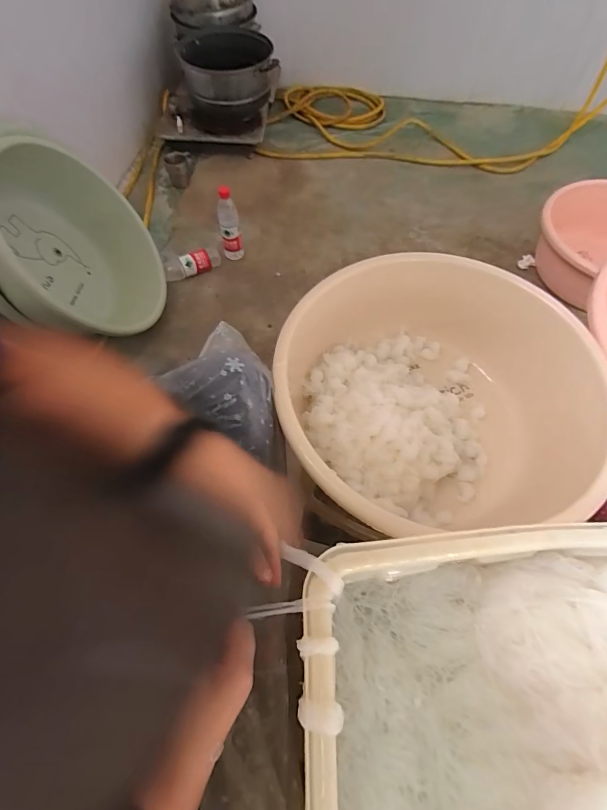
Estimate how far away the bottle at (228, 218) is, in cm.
118.6
